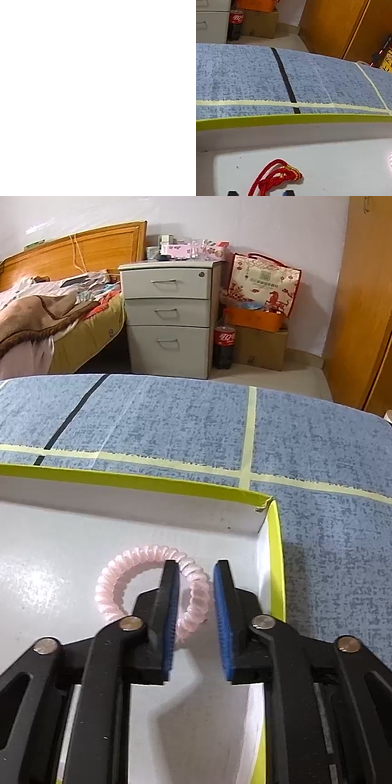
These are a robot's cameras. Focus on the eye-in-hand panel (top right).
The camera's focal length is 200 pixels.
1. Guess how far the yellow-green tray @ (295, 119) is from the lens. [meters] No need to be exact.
It's 0.16 meters away.
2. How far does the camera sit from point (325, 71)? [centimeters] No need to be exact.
That's 29 centimeters.
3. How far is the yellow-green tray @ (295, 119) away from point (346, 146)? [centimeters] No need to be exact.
~7 centimeters
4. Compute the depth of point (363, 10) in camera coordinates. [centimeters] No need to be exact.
93 centimeters, roughly.
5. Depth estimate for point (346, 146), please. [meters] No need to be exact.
Point (346, 146) sits about 0.19 meters away.
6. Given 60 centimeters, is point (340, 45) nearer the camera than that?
no
